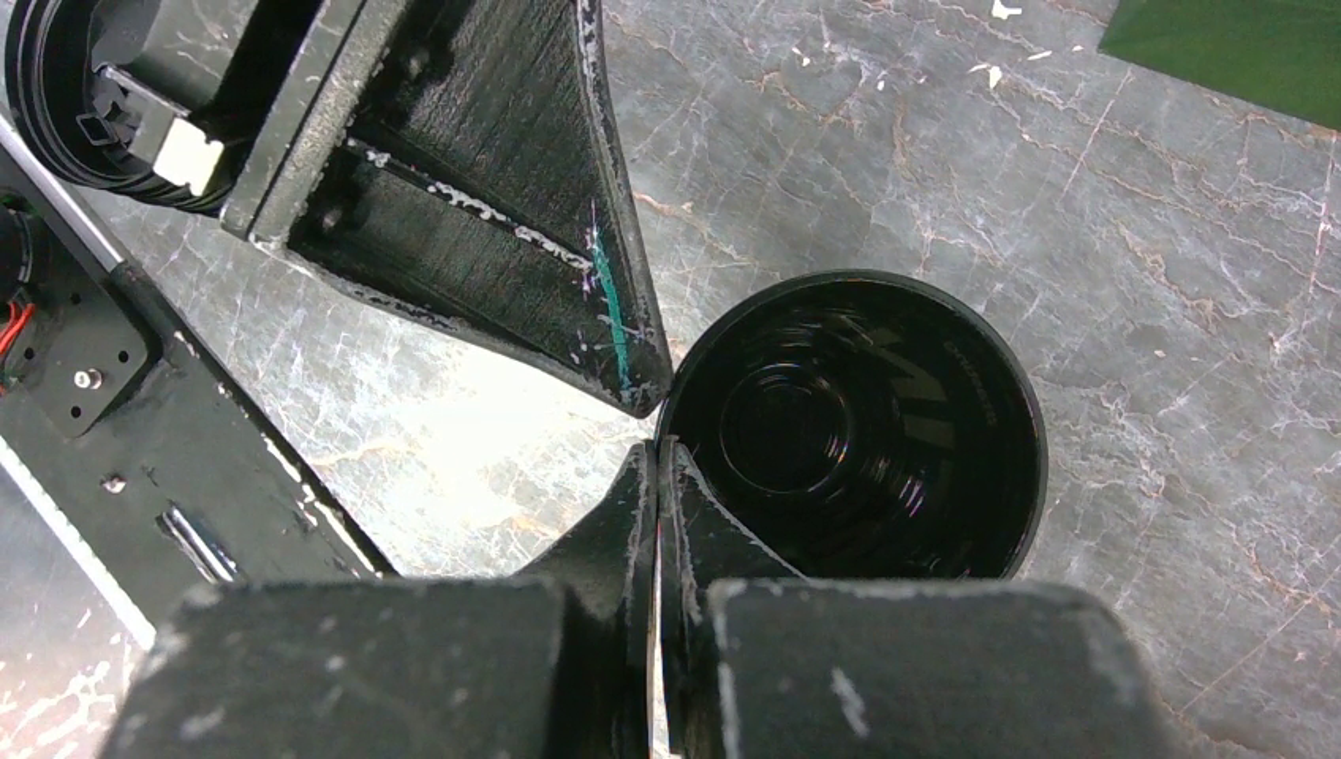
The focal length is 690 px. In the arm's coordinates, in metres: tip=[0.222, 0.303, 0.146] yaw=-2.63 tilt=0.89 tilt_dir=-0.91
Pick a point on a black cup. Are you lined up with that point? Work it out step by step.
Black cup: pixel (854, 418)
Going straight down, the gripper lands at: (709, 428)
Offset right in the picture ≈ 0.048 m
Offset up in the picture ≈ 0.004 m
Picture right, in the arm's axes = (cos(yaw), sin(yaw)) = (cos(-2.63), sin(-2.63)) = (-0.872, -0.490)
Picture up, in the arm's axes = (-sin(yaw), cos(yaw)) = (0.490, -0.872)
Move = offset right × picture right + offset up × picture up = 0.048 × (-0.872, -0.490) + 0.004 × (0.490, -0.872) = (-0.040, -0.027) m
Goal = tip + move = (0.222, 0.303) + (-0.040, -0.027) = (0.182, 0.276) m
Distance to move = √((-0.040)² + (-0.027)²) = 0.048 m
Lined up (within 0.02 m)? 0.048 ≥ 0.02, so no
